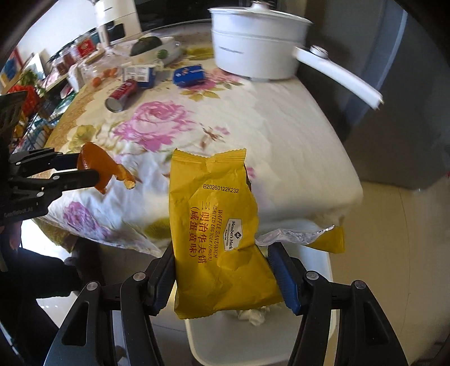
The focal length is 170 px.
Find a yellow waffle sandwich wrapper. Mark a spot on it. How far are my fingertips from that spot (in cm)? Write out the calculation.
Where the fingertips would meet: at (227, 245), depth ≈ 12.9 cm
Yellow waffle sandwich wrapper: at (216, 225), depth ≈ 11.0 cm
Ahead = object depth - fingertip depth = 11.0 - 12.9 = -1.9 cm
Right of the fingertips ≈ -0.7 cm
Down from the fingertips ≈ -1.9 cm
Straight-line distance = sqrt(ahead^2 + right^2 + down^2) = sqrt((-1.9)^2 + (-0.7)^2 + (-1.9)^2) = 2.8 cm
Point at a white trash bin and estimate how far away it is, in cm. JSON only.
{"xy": [253, 343], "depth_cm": 25.6}
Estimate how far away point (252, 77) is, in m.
0.318
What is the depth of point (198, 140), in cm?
25.0
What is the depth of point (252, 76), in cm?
31.4
